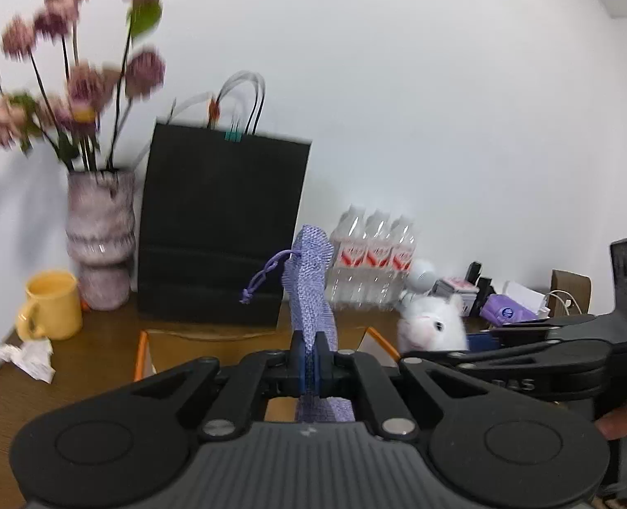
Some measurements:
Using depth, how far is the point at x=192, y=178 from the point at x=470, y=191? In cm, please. 66.9 cm
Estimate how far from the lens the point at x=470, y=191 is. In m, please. 0.725 m
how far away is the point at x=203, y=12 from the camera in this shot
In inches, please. 16.6 in
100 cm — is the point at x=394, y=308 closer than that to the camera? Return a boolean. true
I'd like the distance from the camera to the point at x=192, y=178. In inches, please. 17.3 in
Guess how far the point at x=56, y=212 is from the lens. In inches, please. 18.0 in
